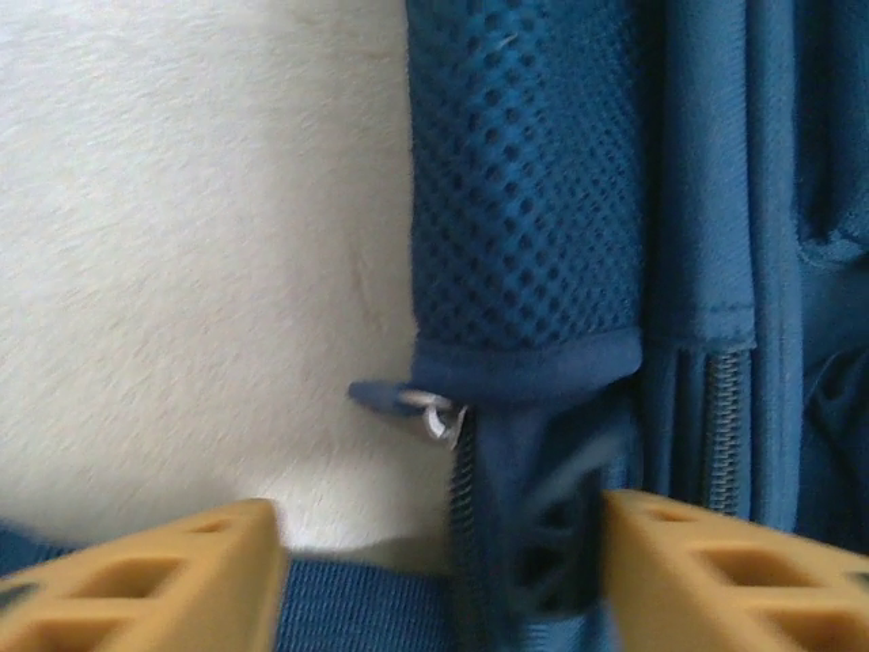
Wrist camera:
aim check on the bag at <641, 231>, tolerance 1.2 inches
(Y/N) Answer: N
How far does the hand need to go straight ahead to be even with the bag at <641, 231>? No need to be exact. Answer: 1 inch
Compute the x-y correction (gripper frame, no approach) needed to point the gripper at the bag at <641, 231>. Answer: 1.4 inches to the right, 1.8 inches up
